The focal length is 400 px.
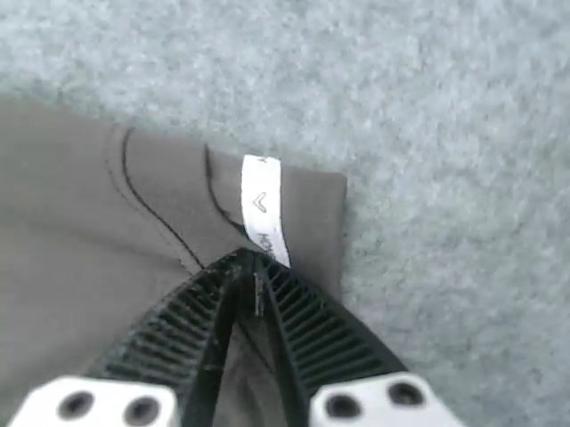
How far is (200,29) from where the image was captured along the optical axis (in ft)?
0.369

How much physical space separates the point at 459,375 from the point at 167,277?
9.6cm

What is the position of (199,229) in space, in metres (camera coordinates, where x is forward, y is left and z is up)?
(0.123, 0.024, -0.006)

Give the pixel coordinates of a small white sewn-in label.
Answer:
(264, 210)

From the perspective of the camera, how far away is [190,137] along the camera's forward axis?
0.383ft

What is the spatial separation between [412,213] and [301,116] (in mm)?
43

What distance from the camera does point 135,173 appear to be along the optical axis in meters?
0.118

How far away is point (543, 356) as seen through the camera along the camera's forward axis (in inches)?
4.96

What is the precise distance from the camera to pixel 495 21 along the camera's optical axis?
0.111m

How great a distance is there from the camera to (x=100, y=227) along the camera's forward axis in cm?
12.3

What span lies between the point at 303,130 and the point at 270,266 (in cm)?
4.1

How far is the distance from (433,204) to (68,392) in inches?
3.98

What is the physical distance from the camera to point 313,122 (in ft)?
0.379

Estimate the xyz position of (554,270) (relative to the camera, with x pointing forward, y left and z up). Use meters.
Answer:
(0.121, -0.082, -0.018)

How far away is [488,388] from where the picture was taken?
0.128m
